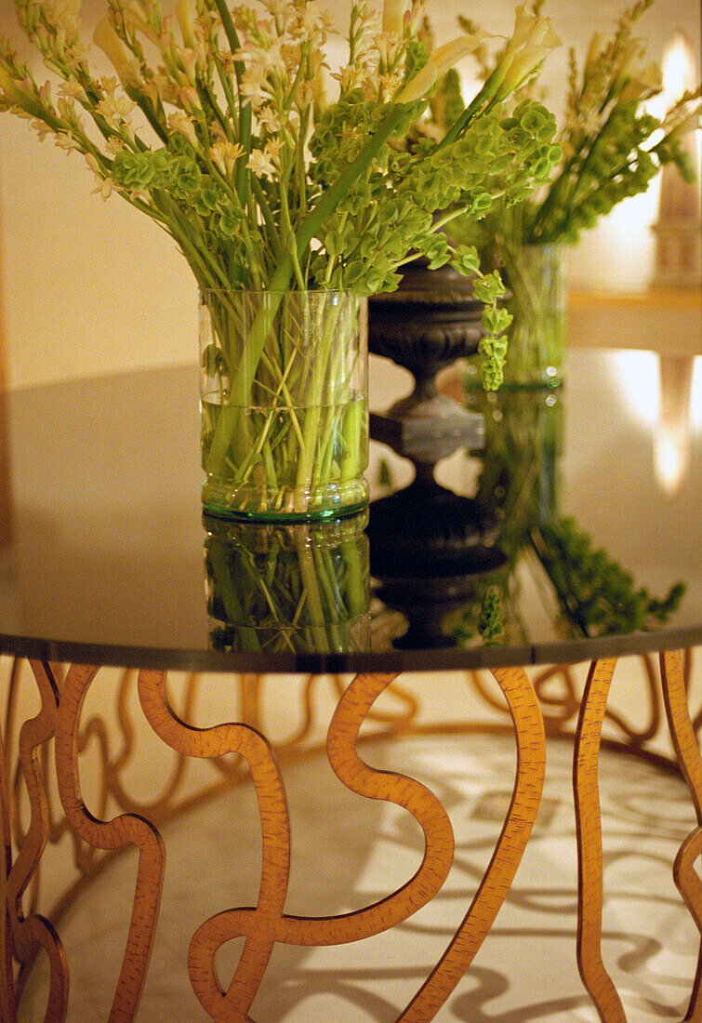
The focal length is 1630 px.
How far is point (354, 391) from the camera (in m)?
1.920
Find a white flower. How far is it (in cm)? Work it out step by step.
Position in the image: (438, 67)
Endpoints: (396, 101), (481, 33)
Apparent span = √((481 − 396)² + (101 − 33)²) = 109 px
True span ≈ 11.3 cm
Depth = focal length × true span / apparent span = 1630 × 11.3 / 109 = 169.0 cm
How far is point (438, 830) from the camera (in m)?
1.711
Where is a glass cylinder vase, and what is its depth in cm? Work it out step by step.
Position in the image: (284, 405)
Endpoints: (280, 294), (287, 519)
Apparent span = √((287 − 280)² + (519 − 294)²) = 225 px
True span ≈ 26.0 cm
Depth = focal length × true span / apparent span = 1630 × 26.0 / 225 = 188.4 cm
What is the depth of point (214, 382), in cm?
191.4
